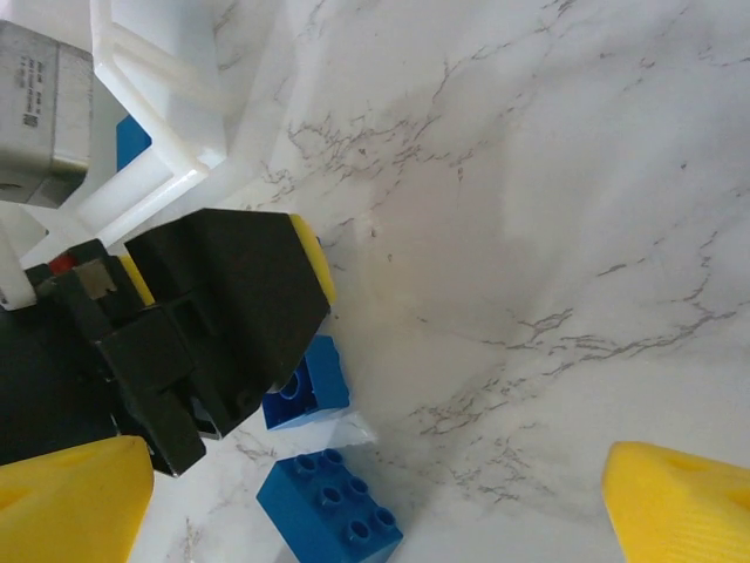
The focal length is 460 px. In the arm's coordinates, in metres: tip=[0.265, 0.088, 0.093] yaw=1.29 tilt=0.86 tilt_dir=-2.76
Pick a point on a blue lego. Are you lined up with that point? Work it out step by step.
Blue lego: pixel (321, 507)
Spot straight below the gripper: (515, 431)
Error right in the image ≈ -0.063 m
Error up in the image ≈ -0.028 m
Image right, in the arm's axes = (cos(yaw), sin(yaw)) = (cos(1.29), sin(1.29)) = (0.277, 0.961)
Image up, in the arm's axes = (-sin(yaw), cos(yaw)) = (-0.961, 0.277)
Move = error right × image right + error up × image up = -0.063 × (0.277, 0.961) + (-0.028) × (-0.961, 0.277) = (0.009, -0.068) m
Target = tip + move = (0.265, 0.088) + (0.009, -0.068) = (0.274, 0.020) m
Distance to move = √(0.009² + (-0.068)²) = 0.069 m
Lined up (within 0.02 m)? 0.069 ≥ 0.02, so no
